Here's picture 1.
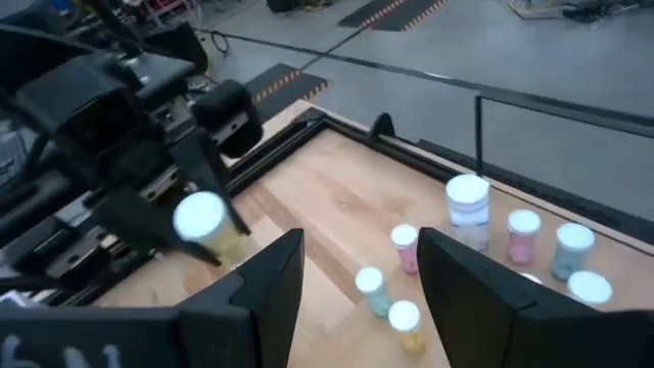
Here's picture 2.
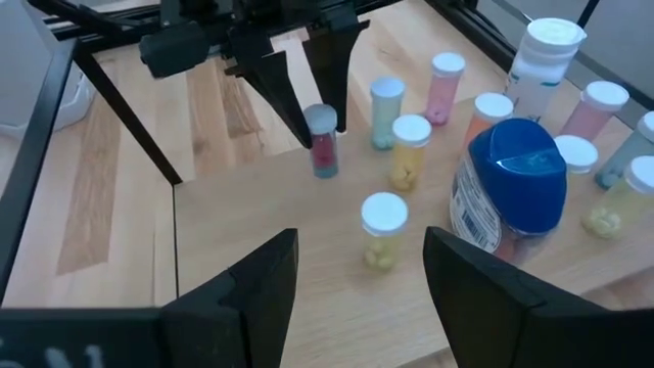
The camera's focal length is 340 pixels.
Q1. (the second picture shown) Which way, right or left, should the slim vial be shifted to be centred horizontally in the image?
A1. Left

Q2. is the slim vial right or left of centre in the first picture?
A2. Right

